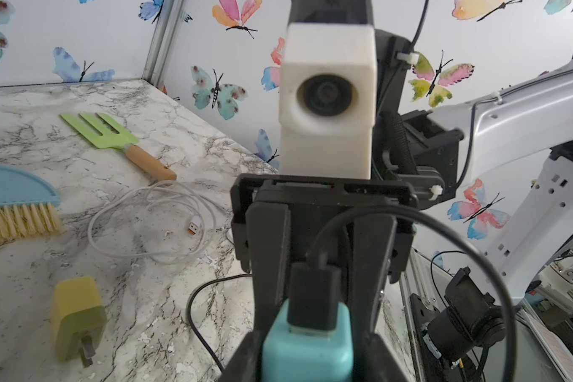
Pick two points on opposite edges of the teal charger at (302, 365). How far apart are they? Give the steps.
Physical span: about 2.3 cm
Endpoints: (262, 365), (352, 367)
Apparent span = sqrt((352 - 262)^2 + (367 - 365)^2) = 90 px
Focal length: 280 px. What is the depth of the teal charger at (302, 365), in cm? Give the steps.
Distance = focal length * physical span / apparent span = 280 * 2.3 / 90 = 7.2 cm
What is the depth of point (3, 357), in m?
0.21
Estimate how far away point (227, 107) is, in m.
0.74
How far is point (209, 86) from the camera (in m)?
0.73
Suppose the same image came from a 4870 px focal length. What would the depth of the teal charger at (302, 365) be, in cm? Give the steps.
Distance = focal length * physical span / apparent span = 4870 * 2.3 / 90 = 124.5 cm
